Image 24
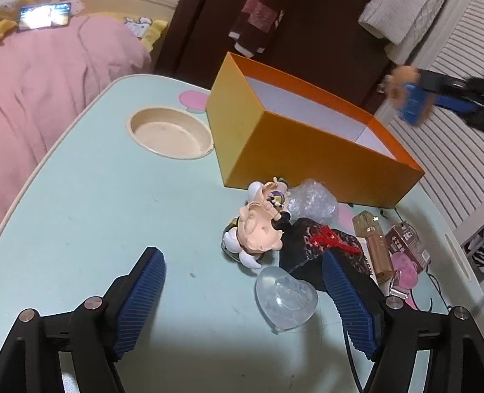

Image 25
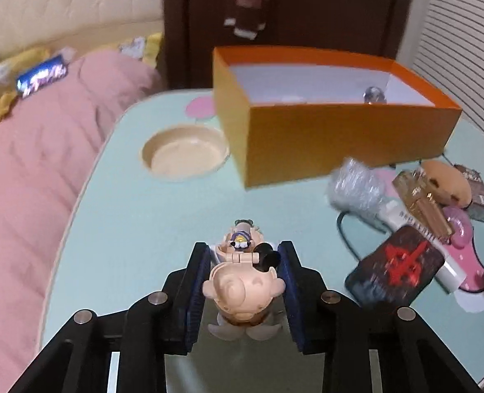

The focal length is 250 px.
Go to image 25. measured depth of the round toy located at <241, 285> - 10 centimetres.
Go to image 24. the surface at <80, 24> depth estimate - 44 centimetres.
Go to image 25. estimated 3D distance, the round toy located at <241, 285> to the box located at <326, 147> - 11 centimetres.
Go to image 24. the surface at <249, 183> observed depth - 19 centimetres.
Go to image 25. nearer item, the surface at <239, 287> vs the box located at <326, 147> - The surface at <239, 287>.
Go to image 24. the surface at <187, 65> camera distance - 72 centimetres.
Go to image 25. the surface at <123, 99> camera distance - 44 centimetres.
